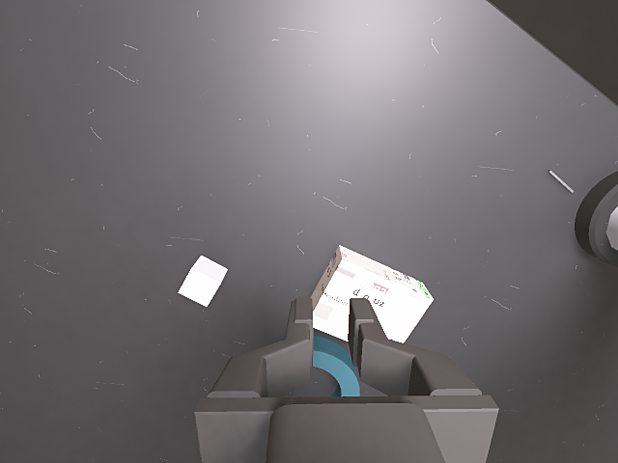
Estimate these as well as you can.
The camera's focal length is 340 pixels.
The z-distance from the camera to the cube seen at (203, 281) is 30.2 centimeters.
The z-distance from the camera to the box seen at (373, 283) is 29.7 centimeters.
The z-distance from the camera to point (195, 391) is 38.0 centimeters.
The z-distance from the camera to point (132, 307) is 34.4 centimeters.
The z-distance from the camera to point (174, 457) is 41.5 centimeters.
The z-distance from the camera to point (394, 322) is 31.1 centimeters.
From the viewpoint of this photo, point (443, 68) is 27.0 centimeters away.
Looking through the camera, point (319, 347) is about 33.9 centimeters away.
